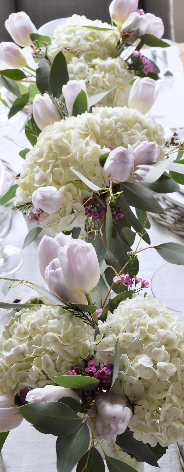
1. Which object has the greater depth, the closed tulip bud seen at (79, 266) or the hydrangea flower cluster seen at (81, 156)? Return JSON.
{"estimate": "hydrangea flower cluster"}
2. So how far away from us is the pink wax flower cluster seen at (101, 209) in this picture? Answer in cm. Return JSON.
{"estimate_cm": 82.5}
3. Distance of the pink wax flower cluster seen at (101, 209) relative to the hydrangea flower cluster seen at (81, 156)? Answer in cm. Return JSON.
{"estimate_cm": 8.1}
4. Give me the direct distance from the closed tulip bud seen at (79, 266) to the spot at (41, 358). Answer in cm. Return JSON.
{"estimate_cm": 10.3}
